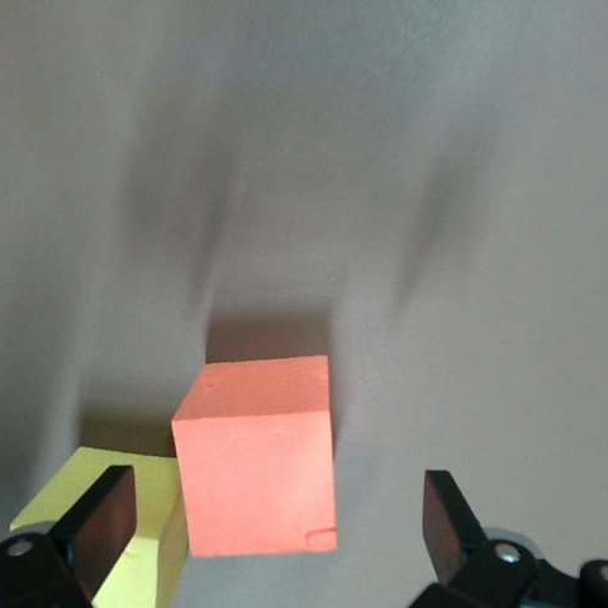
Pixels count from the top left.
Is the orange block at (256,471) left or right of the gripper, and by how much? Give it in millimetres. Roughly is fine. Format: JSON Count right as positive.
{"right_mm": -10}
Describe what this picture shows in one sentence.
A salmon-orange block and a yellow block sit next to each other on a plain grey surface, with two black gripper fingers at the bottom of the view.
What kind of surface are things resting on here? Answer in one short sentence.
They are on a plain, smooth grey surface.
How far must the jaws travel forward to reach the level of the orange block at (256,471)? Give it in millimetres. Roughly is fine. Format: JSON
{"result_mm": 17}
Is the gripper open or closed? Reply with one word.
Open
